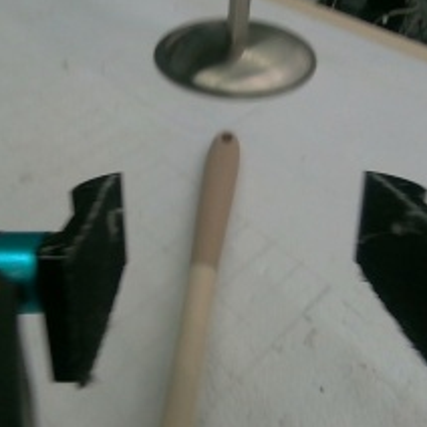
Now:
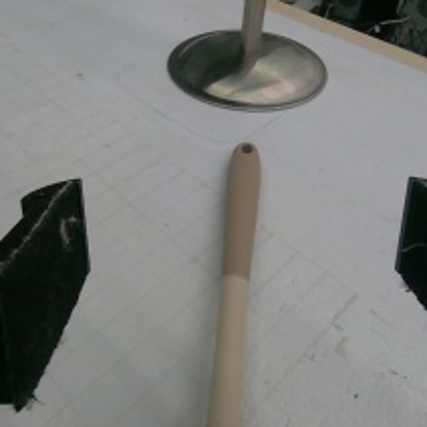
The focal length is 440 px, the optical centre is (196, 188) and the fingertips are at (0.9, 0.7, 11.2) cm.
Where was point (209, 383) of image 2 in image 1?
[169, 374]
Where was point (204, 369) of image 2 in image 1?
[165, 360]
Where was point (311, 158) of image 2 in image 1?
[293, 147]
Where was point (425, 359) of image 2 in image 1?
[397, 352]
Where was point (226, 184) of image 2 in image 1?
[203, 173]
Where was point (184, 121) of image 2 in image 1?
[166, 111]
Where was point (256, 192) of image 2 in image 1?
[232, 181]
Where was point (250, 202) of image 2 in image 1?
[225, 191]
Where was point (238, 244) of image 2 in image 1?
[209, 234]
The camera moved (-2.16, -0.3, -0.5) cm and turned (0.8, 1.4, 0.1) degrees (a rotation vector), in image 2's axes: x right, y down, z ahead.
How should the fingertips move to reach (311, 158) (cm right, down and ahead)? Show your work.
Same point in image 1: (293, 147)
Lens distortion: small
Without the rotation = (293, 147) rotated by (-0.8, -1.4, -0.1) degrees = (282, 153)
Shift in x = 282 - 311 = -29 px
Pixels from centre = 282 - 196 = 86 px
Depth = (focal length * move right - pixels from centre * move ahead) / shift = (440 * (-2.16) - 86 * (-0.5)) / (-29) = (-950.4 - (-43)) / (-29) = -907.4 / (-29) = 31.3 cm
Right of the camera = (x - centre x) * depth / focal length = (311 - 196) * 31.3 / 440 = 8.2 cm
Down from the camera = (y - centre y) * depth / focal length = (158 - 188) * 31.3 / 440 = -2.1 cm
Offset = (right, down, depth) - fingertips = (8.2, -2.1, 31.3) - (0.9, 0.7, 11.2) = (7.3, -2.8, 20.1) cm
Between the fingers? no
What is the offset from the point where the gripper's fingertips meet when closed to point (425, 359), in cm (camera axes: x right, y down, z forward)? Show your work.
Same point in image 1: (397, 352)
Lens distortion: small
Without the rotation = (397, 352) rotated by (-0.8, -1.4, -0.1) degrees = (385, 357)
Shift in x = 385 - 425 = -40 px
Pixels from centre = 385 - 196 = 189 px
Depth = (focal length * move right - pixels from centre * move ahead) / shift = (440 * (-2.16) - 189 * (-0.5)) / (-40) = (-950.4 - (-94.5)) / (-40) = -855.9 / (-40) = 21.4 cm
Right of the camera ≈ 11.3 cm
Down from the camera ≈ 8.4 cm
Offset = (right, down, depth) - fingertips = (11.3, 8.4, 21.4) - (0.9, 0.7, 11.2) = (10.4, 7.7, 10.2) cm
Between the fingers? no
